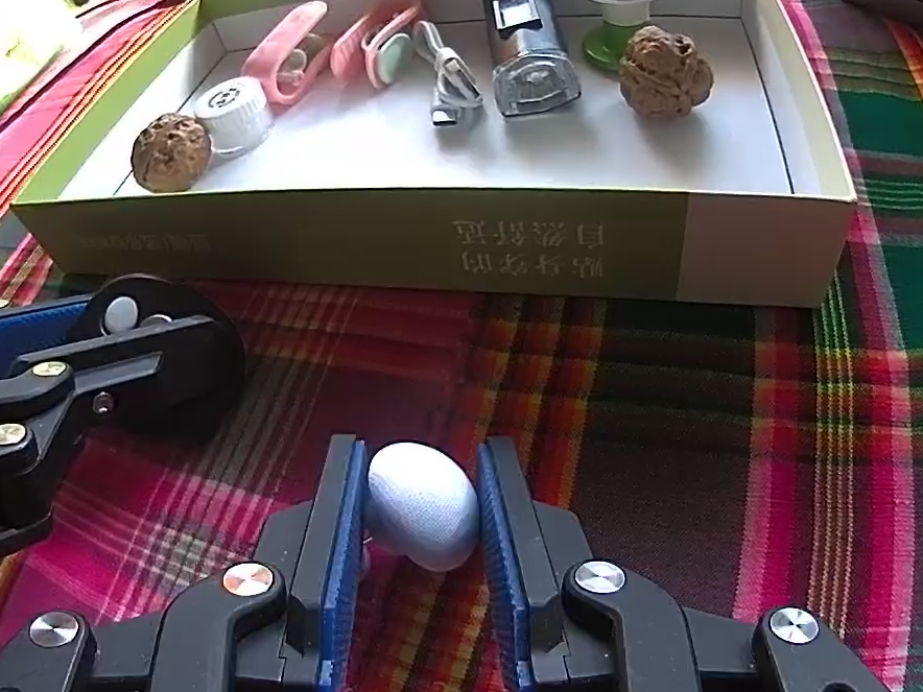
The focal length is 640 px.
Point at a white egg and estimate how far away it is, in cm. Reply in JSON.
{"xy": [421, 500], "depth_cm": 10.6}
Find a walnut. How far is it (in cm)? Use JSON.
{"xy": [665, 76], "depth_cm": 16.7}
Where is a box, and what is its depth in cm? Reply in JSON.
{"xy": [589, 199], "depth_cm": 12.5}
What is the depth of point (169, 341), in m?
0.138
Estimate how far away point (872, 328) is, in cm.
12.5
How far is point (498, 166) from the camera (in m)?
0.188
